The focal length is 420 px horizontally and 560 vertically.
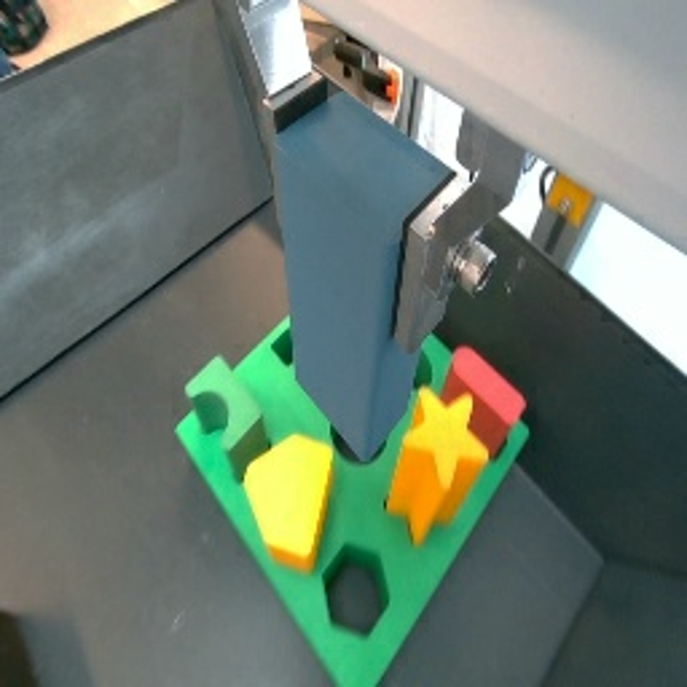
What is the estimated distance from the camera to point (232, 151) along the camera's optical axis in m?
0.551

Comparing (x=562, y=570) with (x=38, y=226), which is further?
(x=38, y=226)

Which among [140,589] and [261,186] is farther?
[261,186]

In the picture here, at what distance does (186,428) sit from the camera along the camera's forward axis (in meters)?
0.379

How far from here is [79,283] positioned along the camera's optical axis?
0.469 meters

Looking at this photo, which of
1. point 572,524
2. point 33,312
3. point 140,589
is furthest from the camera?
point 33,312

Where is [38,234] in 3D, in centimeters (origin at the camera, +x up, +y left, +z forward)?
(8.9, 32.3, 45.2)

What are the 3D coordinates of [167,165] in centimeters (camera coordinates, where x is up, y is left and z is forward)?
(16.6, 20.8, 51.5)

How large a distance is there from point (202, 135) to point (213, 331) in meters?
0.197

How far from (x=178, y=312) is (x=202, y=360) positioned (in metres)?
0.063

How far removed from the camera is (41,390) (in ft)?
1.471

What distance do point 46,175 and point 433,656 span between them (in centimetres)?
53.1

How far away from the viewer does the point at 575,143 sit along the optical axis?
6.8cm

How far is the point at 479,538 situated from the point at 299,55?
360 millimetres

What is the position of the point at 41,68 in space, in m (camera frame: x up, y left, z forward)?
(0.226, 0.321, 0.453)

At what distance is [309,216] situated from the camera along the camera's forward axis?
0.135 meters

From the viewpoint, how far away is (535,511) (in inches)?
15.77

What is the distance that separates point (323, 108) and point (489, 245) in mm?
278

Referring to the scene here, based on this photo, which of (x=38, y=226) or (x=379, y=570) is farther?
(x=38, y=226)

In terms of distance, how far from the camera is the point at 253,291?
20.18 inches

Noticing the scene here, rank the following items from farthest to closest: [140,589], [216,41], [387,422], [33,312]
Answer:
[216,41] → [33,312] → [140,589] → [387,422]

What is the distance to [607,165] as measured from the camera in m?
0.066

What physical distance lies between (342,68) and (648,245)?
399mm
